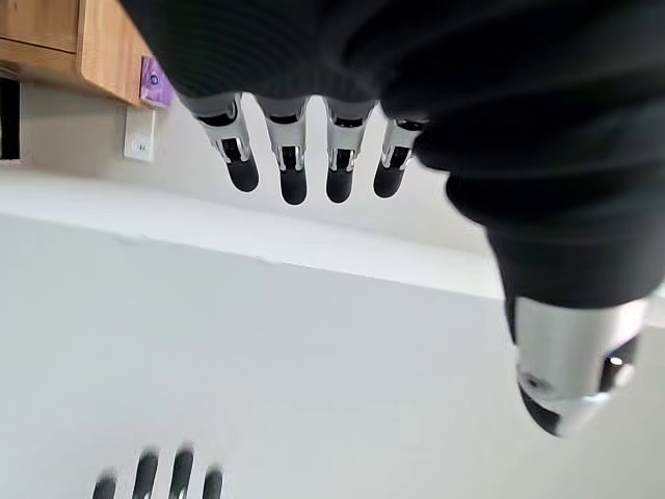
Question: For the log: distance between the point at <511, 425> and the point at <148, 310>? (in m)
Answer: 0.894 meters

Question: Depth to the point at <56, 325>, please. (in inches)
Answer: 20.8 inches

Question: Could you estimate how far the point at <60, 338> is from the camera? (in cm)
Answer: 53.5 centimeters

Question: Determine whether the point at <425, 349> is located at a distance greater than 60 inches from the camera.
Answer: no

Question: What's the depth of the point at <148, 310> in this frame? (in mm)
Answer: 555 millimeters

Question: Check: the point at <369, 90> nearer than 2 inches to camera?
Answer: no

